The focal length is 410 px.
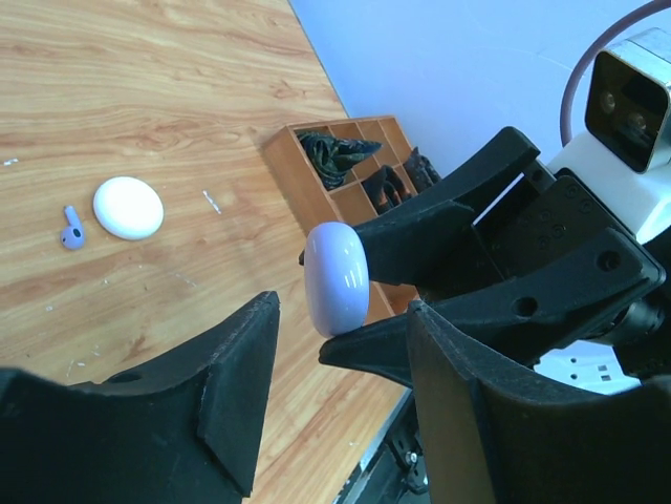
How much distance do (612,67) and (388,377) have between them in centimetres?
15.5

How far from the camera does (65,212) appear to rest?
28.2 cm

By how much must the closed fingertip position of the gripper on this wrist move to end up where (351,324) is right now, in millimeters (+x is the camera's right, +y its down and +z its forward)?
(5, 9, 11)

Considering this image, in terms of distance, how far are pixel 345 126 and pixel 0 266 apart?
44.1 cm

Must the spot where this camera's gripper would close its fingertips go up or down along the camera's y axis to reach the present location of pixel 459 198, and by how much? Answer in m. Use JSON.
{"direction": "up", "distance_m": 0.046}

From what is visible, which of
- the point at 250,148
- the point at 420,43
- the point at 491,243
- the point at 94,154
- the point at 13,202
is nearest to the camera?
the point at 491,243

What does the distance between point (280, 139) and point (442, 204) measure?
310 millimetres

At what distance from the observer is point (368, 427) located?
44.0 cm

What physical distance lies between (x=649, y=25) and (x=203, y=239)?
632 mm

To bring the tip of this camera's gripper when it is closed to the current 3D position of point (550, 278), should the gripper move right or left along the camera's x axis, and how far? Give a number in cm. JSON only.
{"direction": "right", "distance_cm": 8.0}

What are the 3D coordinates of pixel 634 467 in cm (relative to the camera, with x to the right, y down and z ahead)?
(2.6, 1.9, 3.6)

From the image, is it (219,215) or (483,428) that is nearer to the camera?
(483,428)

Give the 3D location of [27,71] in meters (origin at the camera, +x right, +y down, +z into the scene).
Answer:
(-0.234, -0.137, 0.301)

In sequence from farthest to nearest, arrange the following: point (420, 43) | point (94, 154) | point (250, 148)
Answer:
1. point (420, 43)
2. point (250, 148)
3. point (94, 154)

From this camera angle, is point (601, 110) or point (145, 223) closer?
point (601, 110)

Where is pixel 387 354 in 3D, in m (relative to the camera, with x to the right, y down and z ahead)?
(0.018, 0.039, 0.164)

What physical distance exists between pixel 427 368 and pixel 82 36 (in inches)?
16.17

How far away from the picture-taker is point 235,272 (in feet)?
1.251

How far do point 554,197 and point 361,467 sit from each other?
337 mm

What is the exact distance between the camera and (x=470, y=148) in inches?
28.18

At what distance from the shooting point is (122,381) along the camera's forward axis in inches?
2.77

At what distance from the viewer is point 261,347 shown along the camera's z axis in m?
0.118

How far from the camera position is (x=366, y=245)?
0.658 ft

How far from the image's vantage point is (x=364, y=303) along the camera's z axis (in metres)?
0.161

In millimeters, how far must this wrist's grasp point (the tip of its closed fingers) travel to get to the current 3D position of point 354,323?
15

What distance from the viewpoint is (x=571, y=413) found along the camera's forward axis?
0.139 feet

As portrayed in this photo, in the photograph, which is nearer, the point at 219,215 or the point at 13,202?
the point at 13,202
